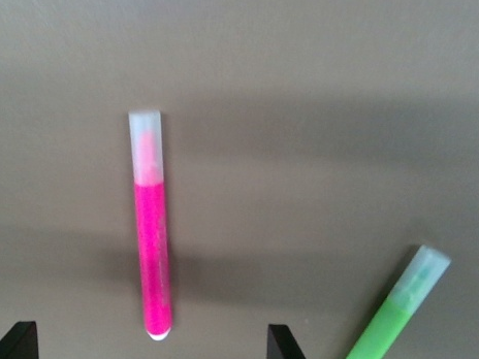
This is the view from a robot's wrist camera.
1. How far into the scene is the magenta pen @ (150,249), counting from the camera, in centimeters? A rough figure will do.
22 cm
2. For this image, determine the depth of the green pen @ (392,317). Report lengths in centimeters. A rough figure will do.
22 cm
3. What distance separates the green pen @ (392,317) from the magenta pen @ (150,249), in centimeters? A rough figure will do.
14 cm
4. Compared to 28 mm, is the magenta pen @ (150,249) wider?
nope
